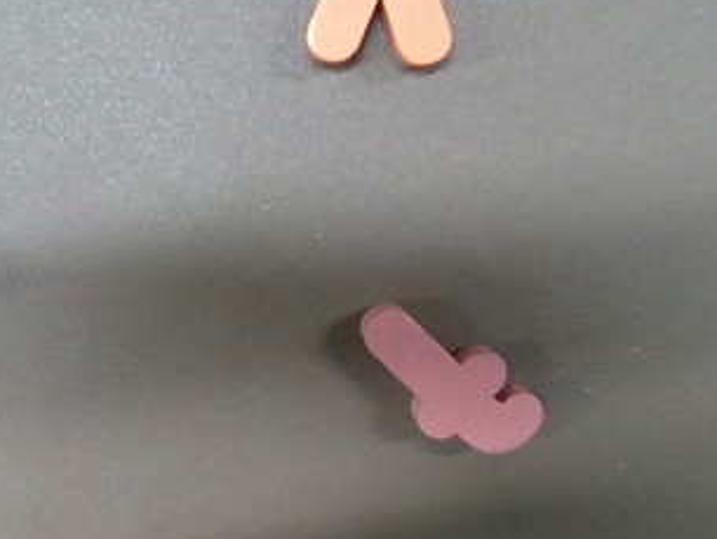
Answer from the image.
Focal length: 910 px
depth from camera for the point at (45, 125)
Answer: 14.6 centimeters
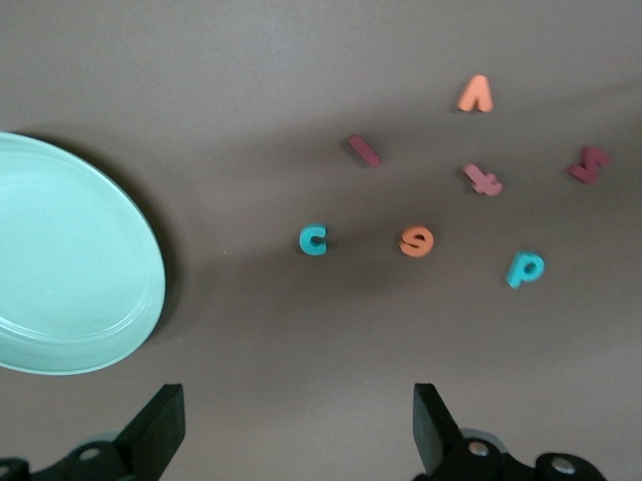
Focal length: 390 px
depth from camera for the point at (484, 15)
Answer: 26.2 centimeters
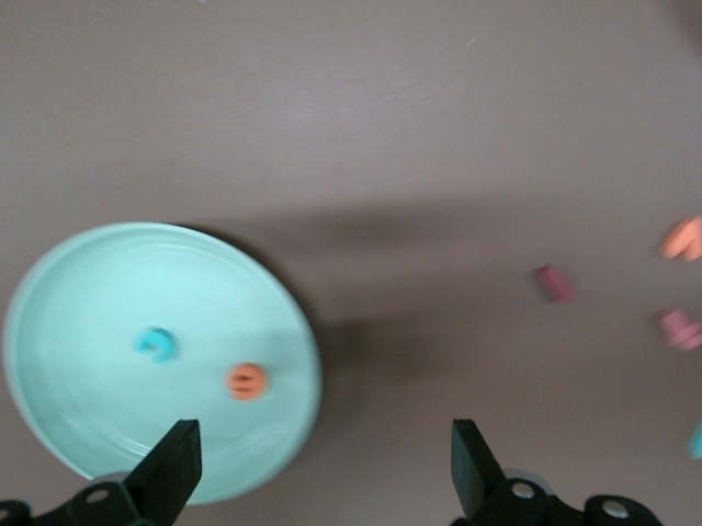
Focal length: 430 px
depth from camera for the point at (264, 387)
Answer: 29.2 centimeters
